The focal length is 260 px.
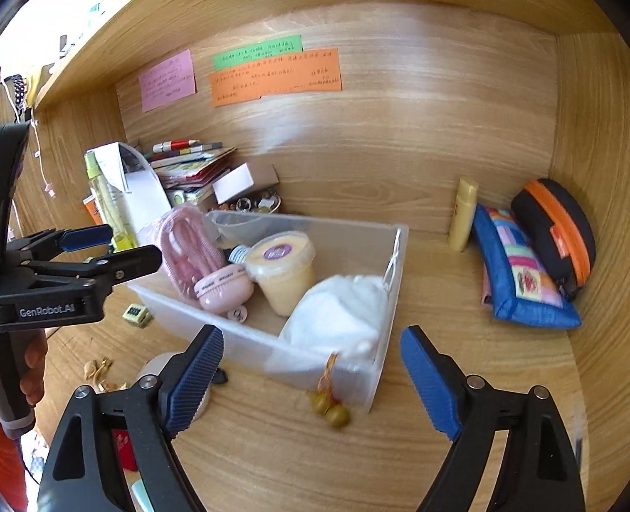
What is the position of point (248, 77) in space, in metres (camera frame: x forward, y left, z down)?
(0.304, 0.096, -0.266)

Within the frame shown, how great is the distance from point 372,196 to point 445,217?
0.386 feet

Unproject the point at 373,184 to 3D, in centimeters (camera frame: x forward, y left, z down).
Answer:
(36.0, -8.5, -10.4)

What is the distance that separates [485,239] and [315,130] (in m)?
0.269

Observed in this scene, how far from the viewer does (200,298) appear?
0.777 ft

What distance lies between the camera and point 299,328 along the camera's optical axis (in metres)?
0.184

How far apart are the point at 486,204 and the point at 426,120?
15.2 cm

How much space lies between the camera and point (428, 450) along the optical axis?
0.139 m

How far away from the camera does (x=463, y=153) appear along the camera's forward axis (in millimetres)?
289

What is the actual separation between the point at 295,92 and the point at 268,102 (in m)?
0.045

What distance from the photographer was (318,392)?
0.606ft

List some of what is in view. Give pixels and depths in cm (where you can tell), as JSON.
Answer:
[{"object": "blue pouch", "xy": [522, 277], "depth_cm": 19.0}, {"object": "clear plastic bin", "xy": [392, 248]}, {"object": "white pouch", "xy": [339, 315], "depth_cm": 16.7}]

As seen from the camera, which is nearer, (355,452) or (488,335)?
(355,452)

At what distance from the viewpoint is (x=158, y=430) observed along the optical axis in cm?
4.6

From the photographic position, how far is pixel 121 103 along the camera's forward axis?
0.359 m

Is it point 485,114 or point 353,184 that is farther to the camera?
point 353,184

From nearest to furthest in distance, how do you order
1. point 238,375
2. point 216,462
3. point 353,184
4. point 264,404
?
point 216,462 < point 264,404 < point 238,375 < point 353,184

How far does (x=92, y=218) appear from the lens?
0.361 m
